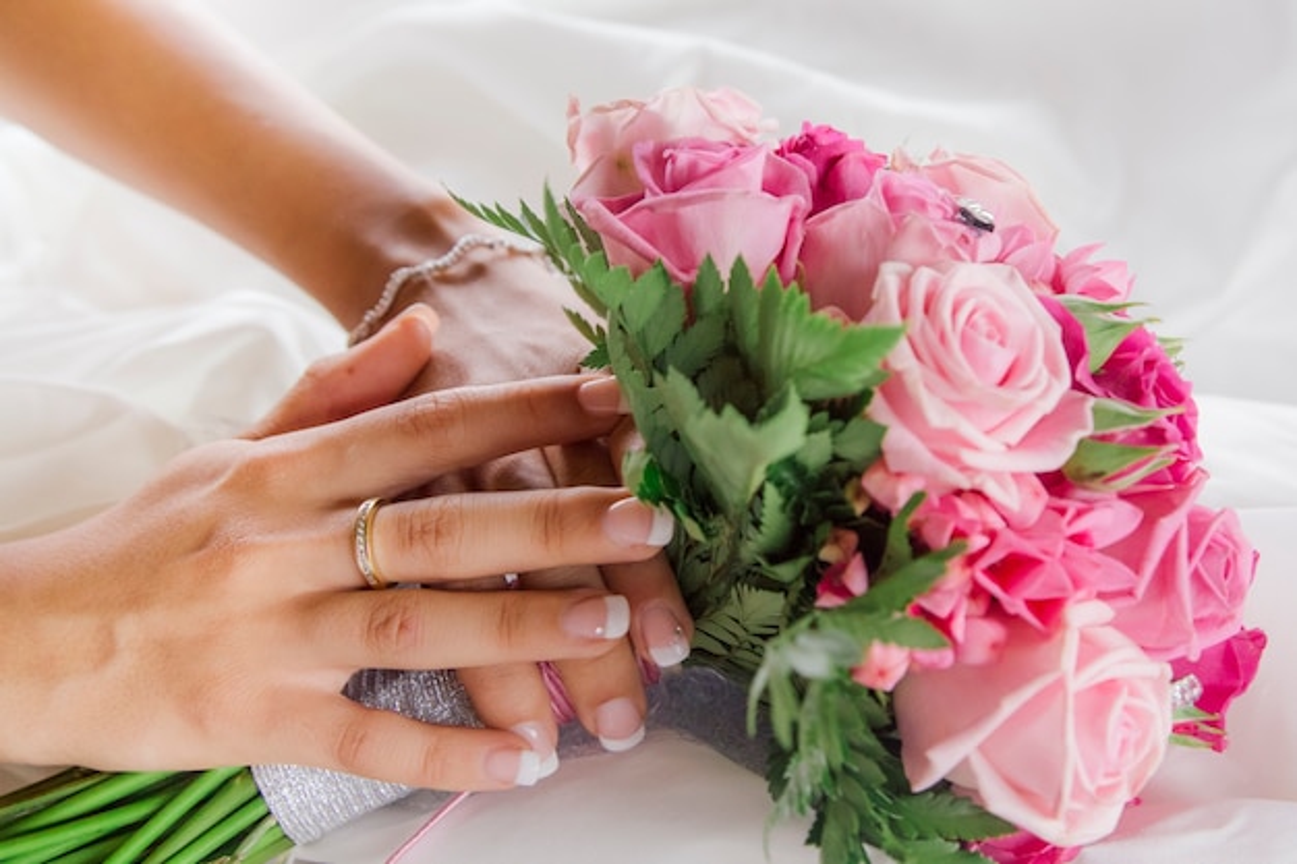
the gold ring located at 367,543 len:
21 mm
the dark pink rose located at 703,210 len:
47 mm
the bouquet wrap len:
125 mm
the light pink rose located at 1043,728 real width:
53 mm
